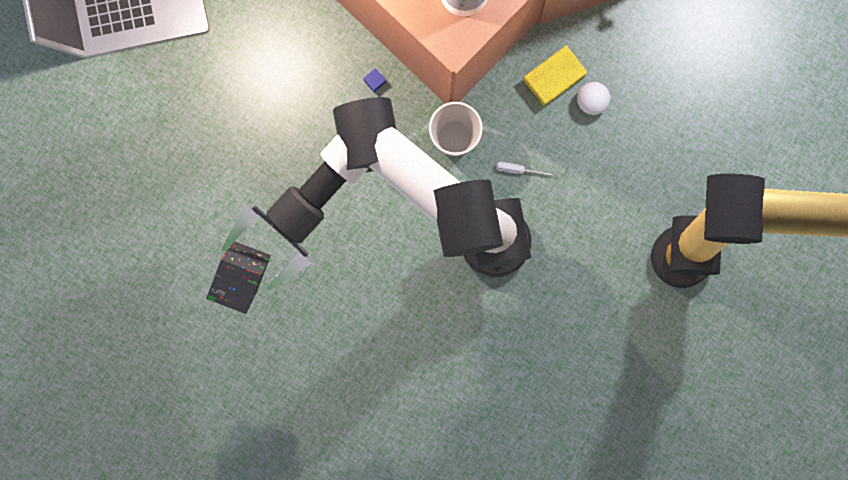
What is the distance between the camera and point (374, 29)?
3492 millimetres

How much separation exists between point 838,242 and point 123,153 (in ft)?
4.082

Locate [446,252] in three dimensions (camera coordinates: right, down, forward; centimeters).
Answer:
(3.4, 1.9, 305.5)

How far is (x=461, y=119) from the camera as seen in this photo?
3.515m

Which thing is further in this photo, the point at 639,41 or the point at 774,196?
the point at 639,41

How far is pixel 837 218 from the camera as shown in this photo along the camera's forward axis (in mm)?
2894

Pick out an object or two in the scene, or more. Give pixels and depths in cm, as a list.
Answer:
- screwdriver (515, 168): 351.5 cm
- box (238, 277): 311.5 cm

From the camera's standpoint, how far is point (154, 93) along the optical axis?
11.625 ft

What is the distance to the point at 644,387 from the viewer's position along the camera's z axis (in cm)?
348.9

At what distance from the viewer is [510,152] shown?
11.593 ft

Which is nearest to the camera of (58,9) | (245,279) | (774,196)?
(774,196)

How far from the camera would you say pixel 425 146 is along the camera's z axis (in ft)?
11.595

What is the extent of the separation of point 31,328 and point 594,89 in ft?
3.437

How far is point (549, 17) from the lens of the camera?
11.556 feet

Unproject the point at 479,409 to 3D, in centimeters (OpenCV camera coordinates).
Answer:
(9.5, 28.9, 348.4)

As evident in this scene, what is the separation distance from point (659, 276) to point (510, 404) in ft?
1.103

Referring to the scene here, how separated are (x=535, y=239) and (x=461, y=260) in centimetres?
13.3

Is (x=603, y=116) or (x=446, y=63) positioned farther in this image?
(x=603, y=116)
